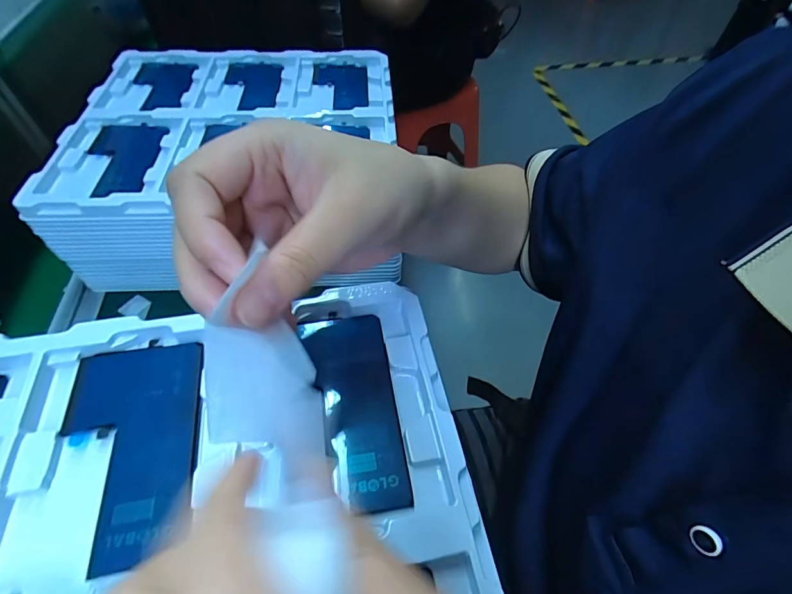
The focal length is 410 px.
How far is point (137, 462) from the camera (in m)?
0.197
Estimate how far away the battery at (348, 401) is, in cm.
22.1
